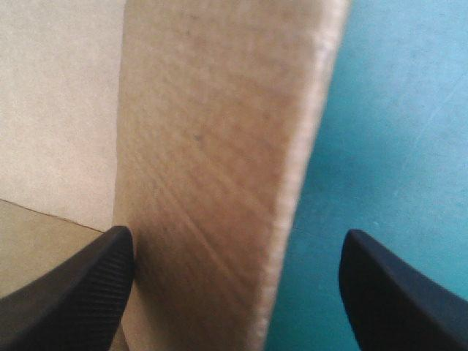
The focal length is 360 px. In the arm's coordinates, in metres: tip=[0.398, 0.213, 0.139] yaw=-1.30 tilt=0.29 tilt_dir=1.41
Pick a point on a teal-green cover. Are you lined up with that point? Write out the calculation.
Teal-green cover: at (395, 110)
Going straight down, the gripper lands at: (237, 253)
Gap right in the picture ≈ 0.052 m
Gap up in the picture ≈ 0.046 m
Picture right, in the arm's axes = (cos(yaw), sin(yaw)) = (cos(-1.30), sin(-1.30)) = (0.267, -0.964)
Picture up, in the arm's axes = (-sin(yaw), cos(yaw)) = (0.964, 0.267)
Move = gap right × picture right + gap up × picture up = 0.052 × (0.267, -0.964) + 0.046 × (0.964, 0.267) = (0.058, -0.038) m
Goal = tip + move = (0.398, 0.213) + (0.058, -0.038) = (0.456, 0.175) m
Distance to move = √(0.058² + (-0.038)²) = 0.069 m
Lined up (within 0.02 m)? 0.069 ≥ 0.02, so no
